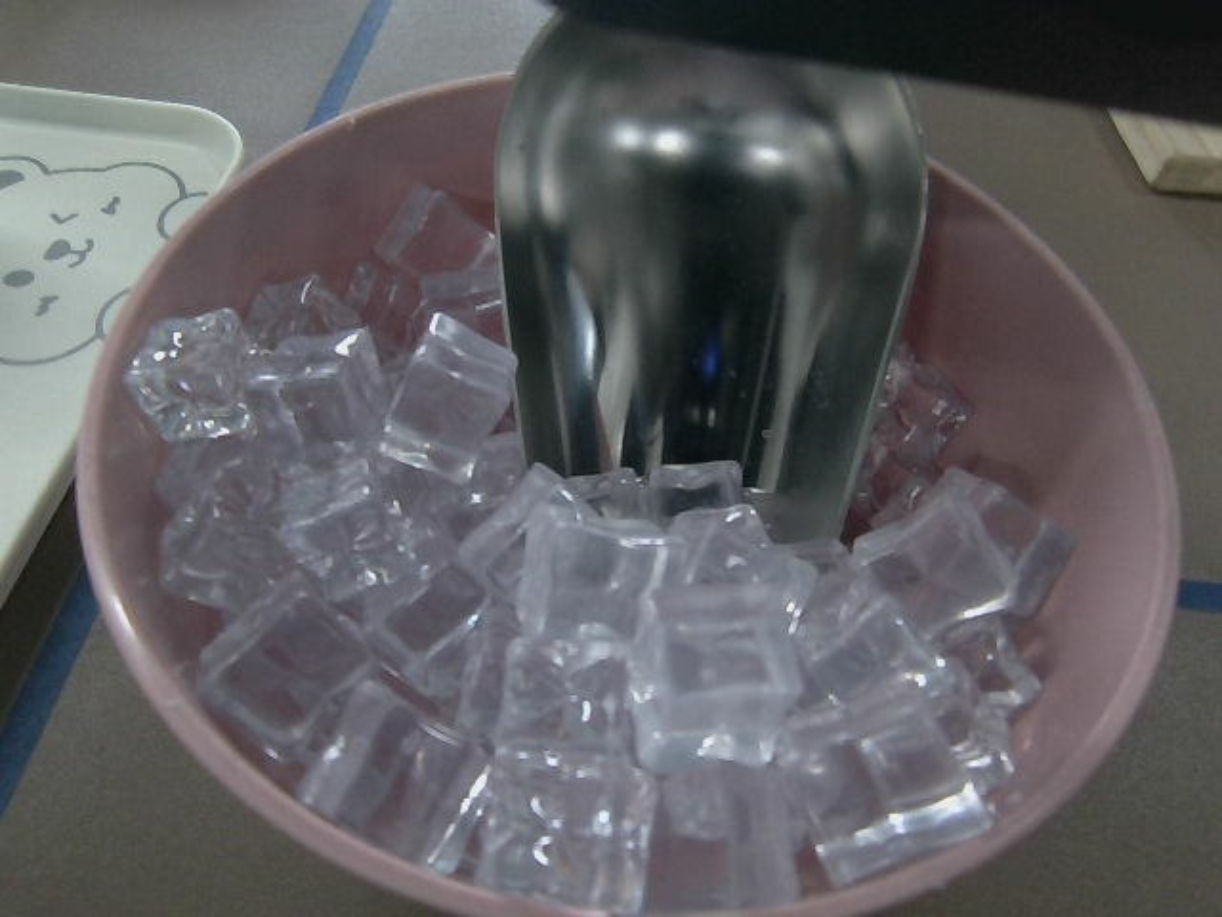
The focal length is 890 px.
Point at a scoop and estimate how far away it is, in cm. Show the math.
Location: (655, 172)
Edge pixels: (502, 246), (900, 319)
Apparent span = √((900 - 502)² + (319 - 246)²) = 405 px
True span ≈ 8.4 cm
Depth = focal length · true span / apparent span = 890 · 8.4 / 405 = 18.5 cm
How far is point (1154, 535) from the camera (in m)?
0.16
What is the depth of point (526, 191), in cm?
17.9
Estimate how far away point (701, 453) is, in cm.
18.9
